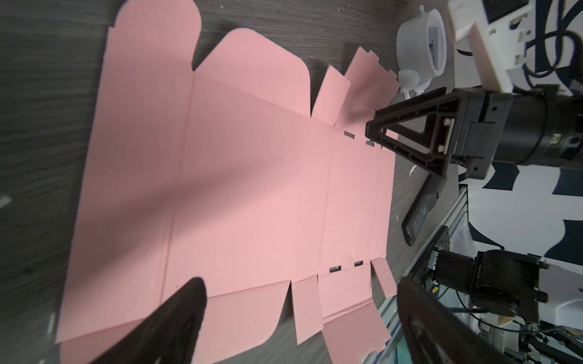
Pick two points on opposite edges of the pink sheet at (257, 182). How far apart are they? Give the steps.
Physical size ≈ 31.5 cm
Edges: (83, 181), (391, 184)
Size in the image = √((391 - 83)² + (184 - 181)²) = 308 px
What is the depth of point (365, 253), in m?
0.267
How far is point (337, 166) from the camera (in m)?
0.225
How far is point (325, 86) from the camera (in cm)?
19.8
